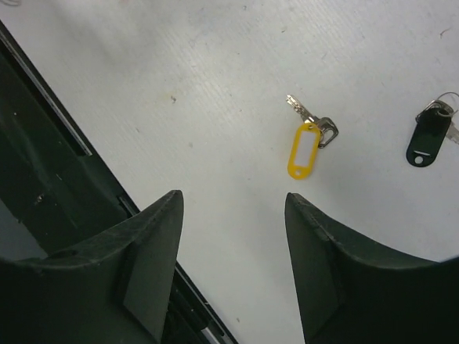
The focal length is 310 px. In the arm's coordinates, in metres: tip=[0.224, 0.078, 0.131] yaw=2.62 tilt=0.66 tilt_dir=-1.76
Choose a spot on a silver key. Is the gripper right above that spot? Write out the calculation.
Silver key: at (454, 134)
Where the gripper would land: (272, 145)
Error right in the image ~ 0.142 m
Error up in the image ~ 0.017 m
Image right, in the arm's axes = (cos(yaw), sin(yaw)) = (cos(2.62), sin(2.62)) = (-0.867, 0.498)
Image up, in the arm's axes = (-sin(yaw), cos(yaw)) = (-0.498, -0.867)
Move = error right * image right + error up * image up = 0.142 * (-0.867, 0.498) + 0.017 * (-0.498, -0.867) = (-0.132, 0.056) m
Goal = tip + move = (0.224, 0.078) + (-0.132, 0.056) = (0.092, 0.134) m
Distance to move = sqrt((-0.132)**2 + 0.056**2) = 0.143 m
Lined up (within 0.02 m)? 0.143 >= 0.02, so no
